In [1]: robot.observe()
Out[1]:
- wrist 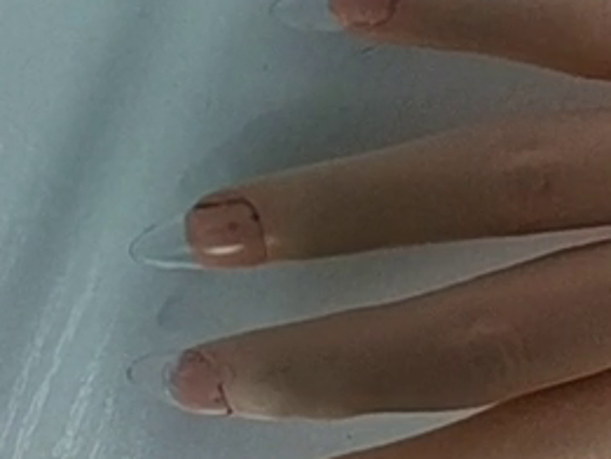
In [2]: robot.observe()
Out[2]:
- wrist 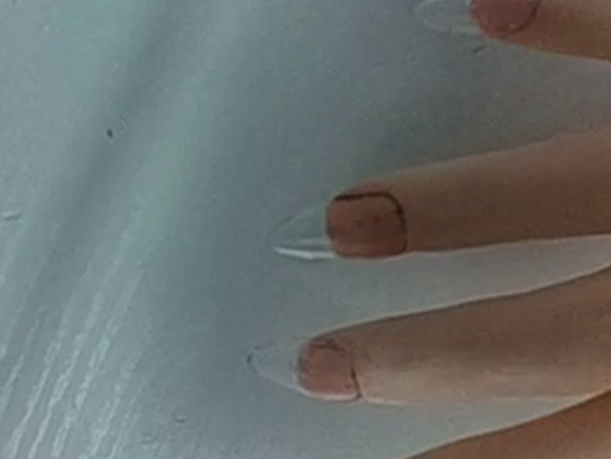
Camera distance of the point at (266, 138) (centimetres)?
14.8
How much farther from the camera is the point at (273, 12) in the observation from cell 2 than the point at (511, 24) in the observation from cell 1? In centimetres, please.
4.2
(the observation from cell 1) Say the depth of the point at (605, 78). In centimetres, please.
10.7
